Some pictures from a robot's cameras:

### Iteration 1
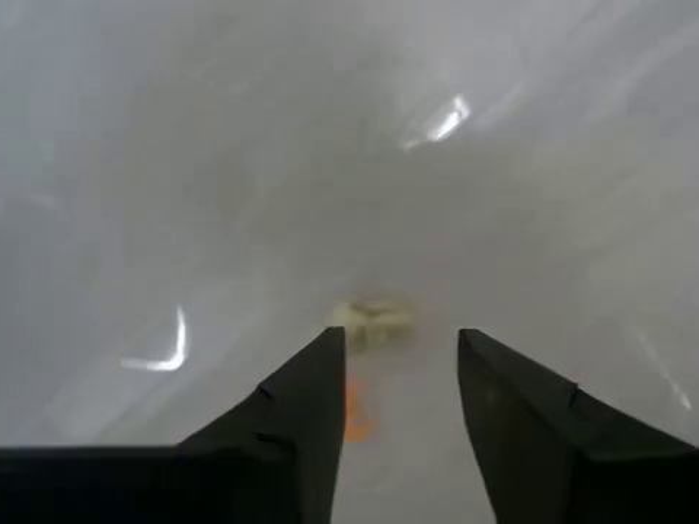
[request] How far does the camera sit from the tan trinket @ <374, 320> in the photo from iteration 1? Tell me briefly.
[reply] About 15.0 cm from the camera.

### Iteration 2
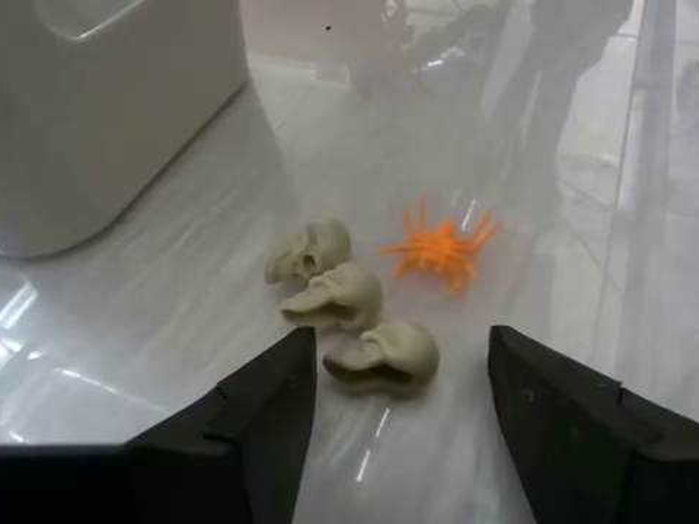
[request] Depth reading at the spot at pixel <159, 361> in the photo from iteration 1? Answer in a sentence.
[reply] That's 15.3 cm.
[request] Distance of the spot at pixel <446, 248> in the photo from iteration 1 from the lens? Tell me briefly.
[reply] Around 14.3 cm.
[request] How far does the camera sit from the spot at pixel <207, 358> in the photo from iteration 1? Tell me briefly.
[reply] About 15.3 cm.
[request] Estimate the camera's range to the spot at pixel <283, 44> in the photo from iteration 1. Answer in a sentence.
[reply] I'd say 12.5 cm.
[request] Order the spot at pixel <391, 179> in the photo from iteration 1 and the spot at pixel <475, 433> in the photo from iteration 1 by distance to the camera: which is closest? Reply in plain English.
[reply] Looks like the spot at pixel <475, 433> in the photo from iteration 1.
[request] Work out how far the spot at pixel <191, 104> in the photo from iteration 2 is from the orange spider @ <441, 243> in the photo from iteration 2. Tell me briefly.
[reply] Somewhere around 10.1 cm.
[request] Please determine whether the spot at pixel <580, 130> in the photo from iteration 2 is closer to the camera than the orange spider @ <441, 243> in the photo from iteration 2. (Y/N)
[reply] N.
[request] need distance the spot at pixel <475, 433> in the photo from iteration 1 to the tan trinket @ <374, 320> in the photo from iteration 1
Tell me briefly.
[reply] roughly 6.2 cm
